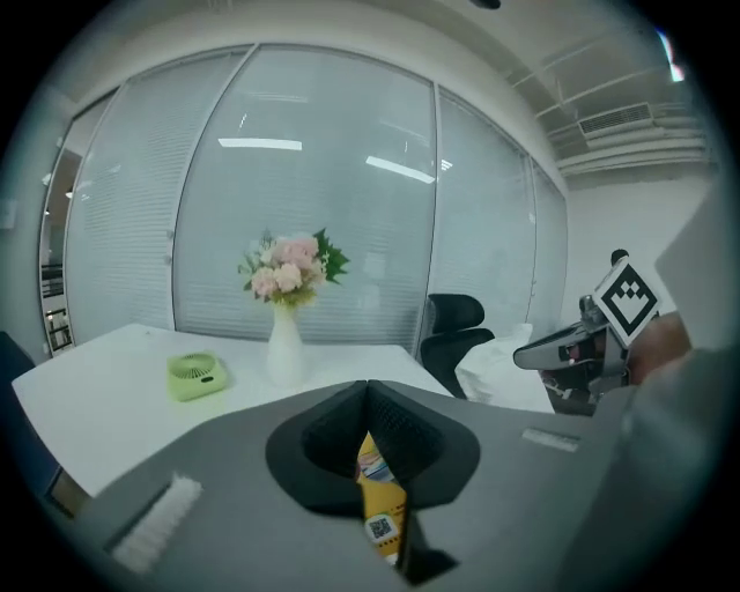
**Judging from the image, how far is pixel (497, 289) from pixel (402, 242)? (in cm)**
about 72.2 cm

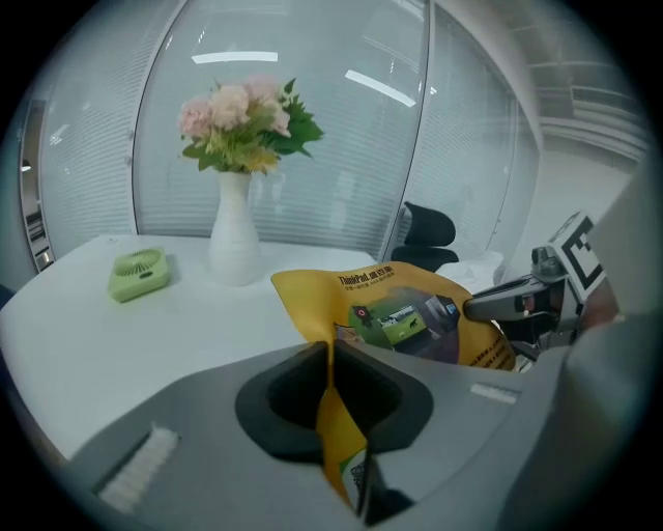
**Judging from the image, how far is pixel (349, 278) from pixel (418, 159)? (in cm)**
about 64.9 cm

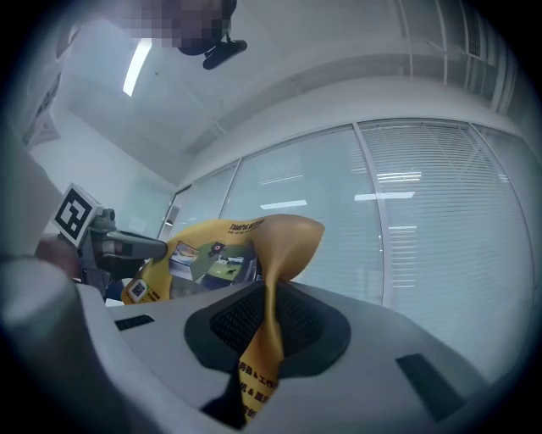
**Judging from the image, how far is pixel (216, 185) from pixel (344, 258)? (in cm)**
about 135.0 cm

